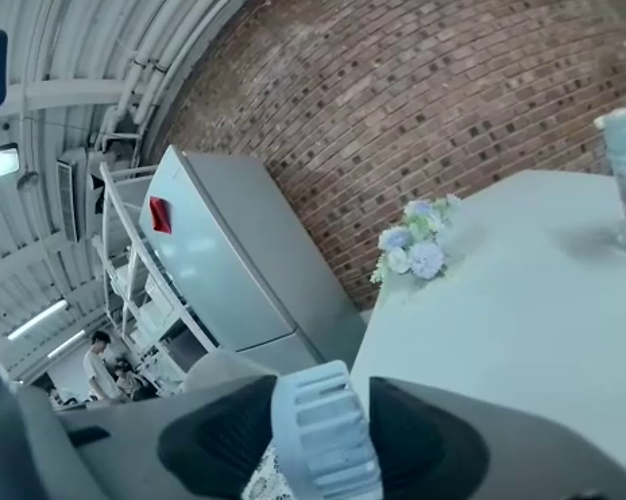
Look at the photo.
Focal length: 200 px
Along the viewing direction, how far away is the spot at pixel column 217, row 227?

Around 0.684 meters.

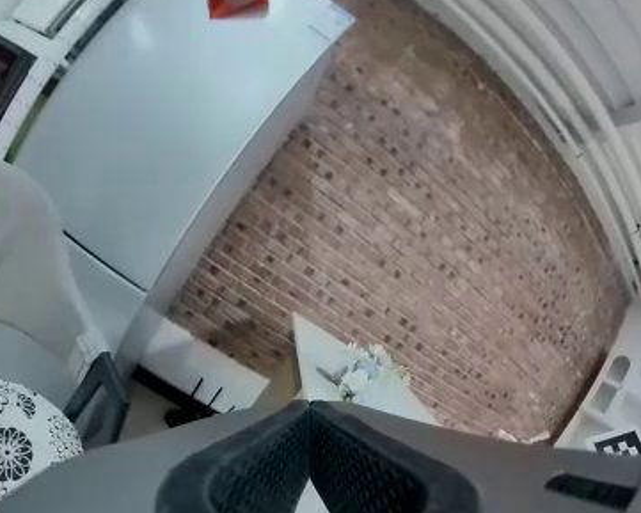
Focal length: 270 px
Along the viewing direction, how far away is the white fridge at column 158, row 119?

Around 0.504 meters.

